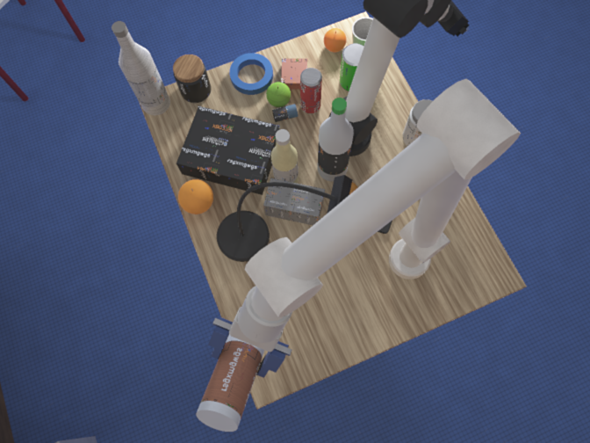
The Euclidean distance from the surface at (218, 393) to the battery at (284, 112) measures 0.77 m.
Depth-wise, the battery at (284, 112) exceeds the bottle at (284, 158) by 0.19 m.
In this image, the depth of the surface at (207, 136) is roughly 1.31 m.
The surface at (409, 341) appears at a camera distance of 2.02 m.
